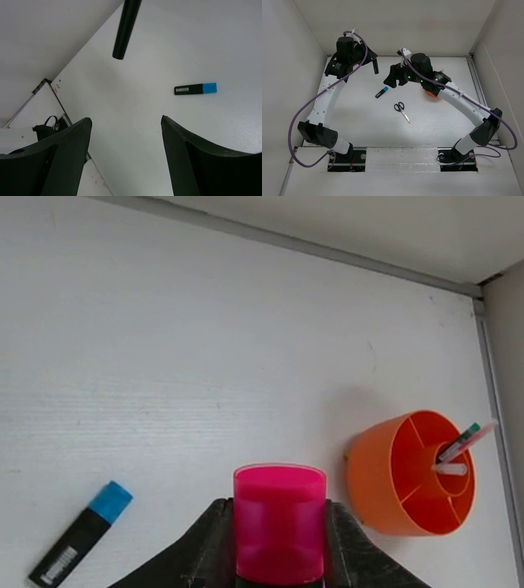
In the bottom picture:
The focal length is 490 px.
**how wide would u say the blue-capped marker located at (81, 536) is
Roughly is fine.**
3 centimetres

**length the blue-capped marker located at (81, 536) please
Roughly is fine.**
10 centimetres

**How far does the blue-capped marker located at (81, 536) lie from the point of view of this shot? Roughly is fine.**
42 centimetres

